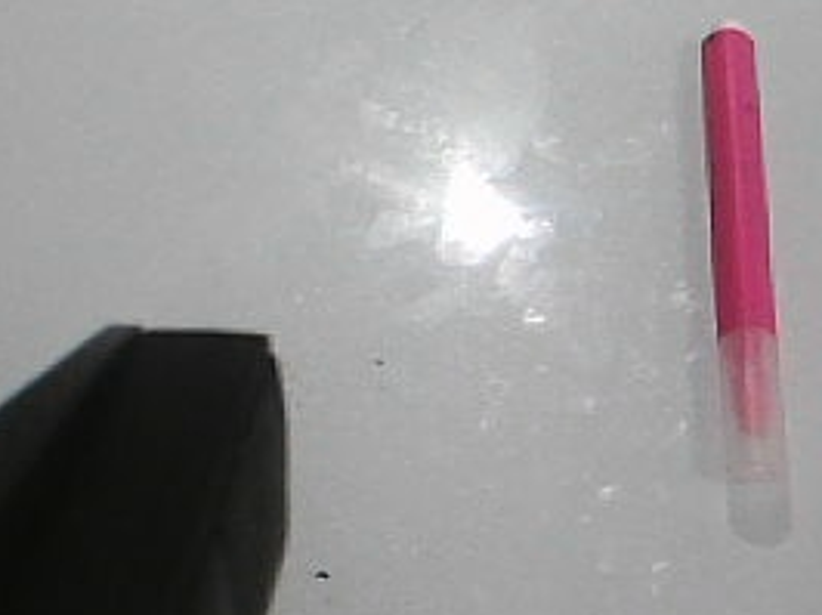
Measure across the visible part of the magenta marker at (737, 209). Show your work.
Real span ≈ 12.5 cm
Opposite edges: (725, 26), (757, 479)
Span in pixels = √((757 - 725)² + (479 - 26)²) = 454 px
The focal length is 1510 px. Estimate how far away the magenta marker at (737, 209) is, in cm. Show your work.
Distance = focal length × real span / span in pixels = 1510 × 12.5 / 454 = 41.6 cm
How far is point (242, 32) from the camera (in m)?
0.45
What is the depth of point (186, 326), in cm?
39.3
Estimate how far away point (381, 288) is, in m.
0.40
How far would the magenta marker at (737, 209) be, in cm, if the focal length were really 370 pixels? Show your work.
Distance = focal length × real span / span in pixels = 370 × 12.5 / 454 = 10.2 cm
